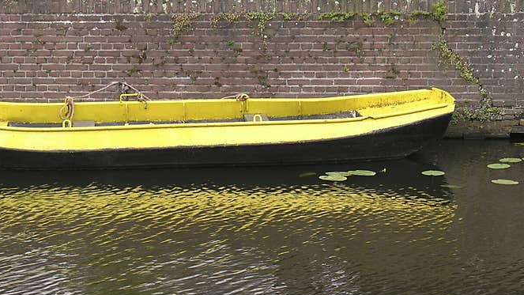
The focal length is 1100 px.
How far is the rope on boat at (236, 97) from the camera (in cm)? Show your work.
Edge pixels: (220, 98), (249, 98)
Real size: about 37.7 cm
Size in the image = 249 - 220 = 29 px
Distance from the camera = focal length * real size / size in the image = 1100 * 37.7 / 29 = 1430.0 cm
